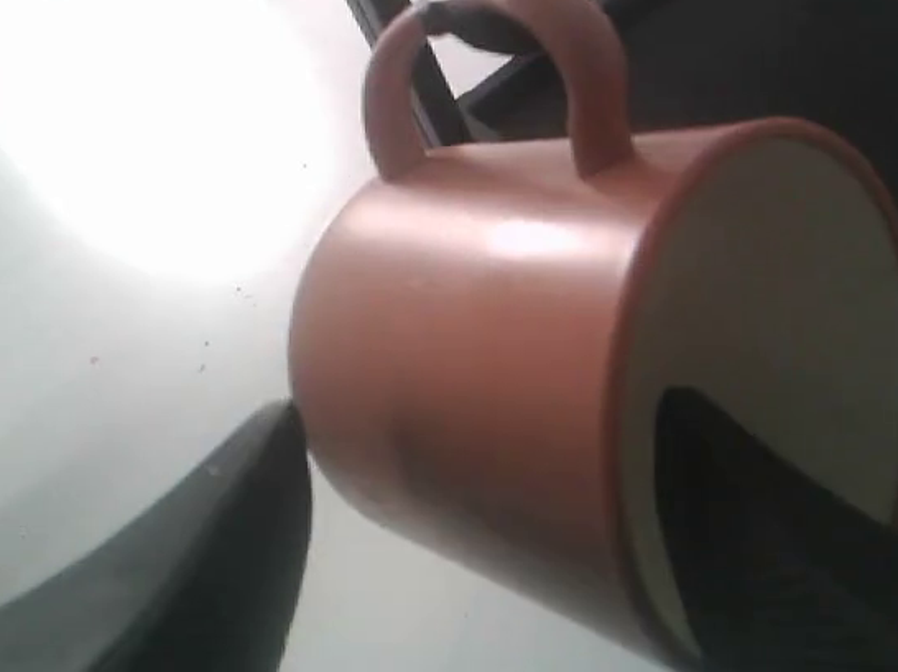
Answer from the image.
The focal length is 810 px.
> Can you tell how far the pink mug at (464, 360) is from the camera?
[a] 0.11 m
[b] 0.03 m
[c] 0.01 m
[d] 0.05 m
[a]
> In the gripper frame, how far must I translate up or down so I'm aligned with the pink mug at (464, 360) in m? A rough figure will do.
Up by 0.02 m
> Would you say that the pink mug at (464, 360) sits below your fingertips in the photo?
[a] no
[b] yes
[a]
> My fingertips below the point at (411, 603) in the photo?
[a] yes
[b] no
[b]
